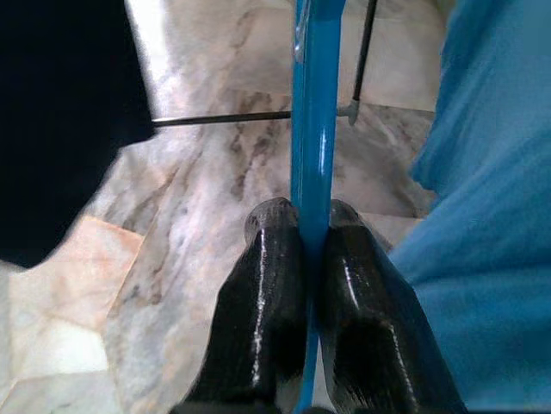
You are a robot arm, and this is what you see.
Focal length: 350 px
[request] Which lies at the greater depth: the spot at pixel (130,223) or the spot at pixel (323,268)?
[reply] The spot at pixel (130,223)
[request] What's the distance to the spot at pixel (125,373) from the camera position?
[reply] 64.1 cm
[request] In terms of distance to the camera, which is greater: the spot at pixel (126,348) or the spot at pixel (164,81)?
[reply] The spot at pixel (164,81)
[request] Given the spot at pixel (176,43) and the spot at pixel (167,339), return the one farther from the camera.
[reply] The spot at pixel (176,43)
